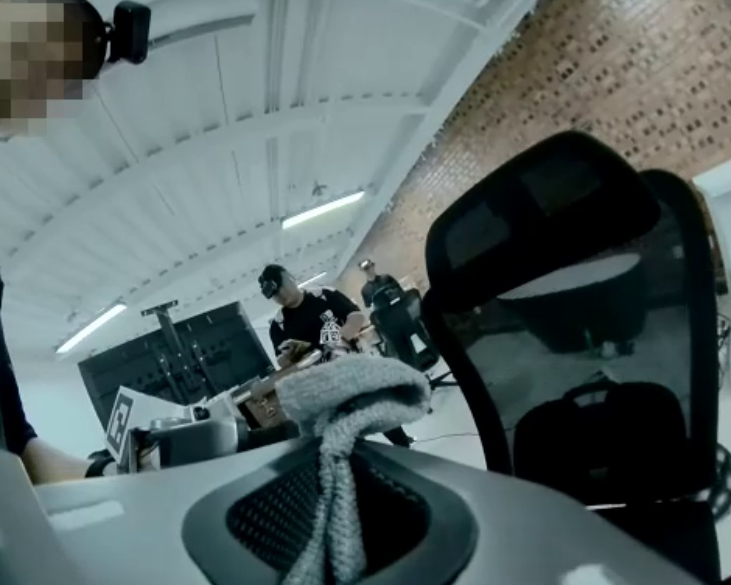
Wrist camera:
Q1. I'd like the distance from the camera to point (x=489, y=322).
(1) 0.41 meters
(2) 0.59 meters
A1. (1)

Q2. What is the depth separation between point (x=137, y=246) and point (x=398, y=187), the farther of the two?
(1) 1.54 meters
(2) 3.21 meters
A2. (1)

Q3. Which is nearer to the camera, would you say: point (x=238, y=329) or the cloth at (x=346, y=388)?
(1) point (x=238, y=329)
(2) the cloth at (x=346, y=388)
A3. (2)

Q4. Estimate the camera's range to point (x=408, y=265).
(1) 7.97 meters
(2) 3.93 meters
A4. (2)

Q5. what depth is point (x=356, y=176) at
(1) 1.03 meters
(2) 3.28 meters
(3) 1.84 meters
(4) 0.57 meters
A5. (2)

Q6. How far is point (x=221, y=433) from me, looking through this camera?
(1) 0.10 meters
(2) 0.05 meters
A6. (1)

